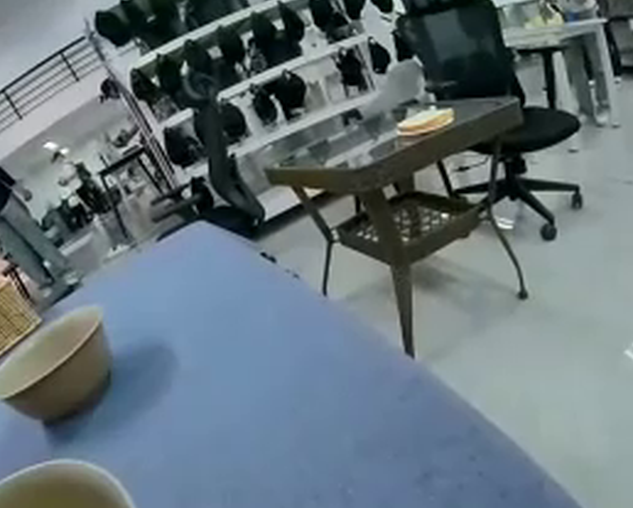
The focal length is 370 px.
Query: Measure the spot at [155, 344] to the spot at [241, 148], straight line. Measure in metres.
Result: Around 2.55 metres.
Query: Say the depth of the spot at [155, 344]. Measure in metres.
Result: Close to 0.29 metres.
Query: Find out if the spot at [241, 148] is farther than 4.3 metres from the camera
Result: No.
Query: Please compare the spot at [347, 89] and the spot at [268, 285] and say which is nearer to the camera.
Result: Closer: the spot at [268, 285]
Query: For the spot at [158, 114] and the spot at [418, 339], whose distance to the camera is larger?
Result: It would be the spot at [158, 114].
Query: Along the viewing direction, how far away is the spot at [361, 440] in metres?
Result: Its depth is about 0.16 metres.
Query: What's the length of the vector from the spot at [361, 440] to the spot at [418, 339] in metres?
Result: It comes to 1.33 metres.
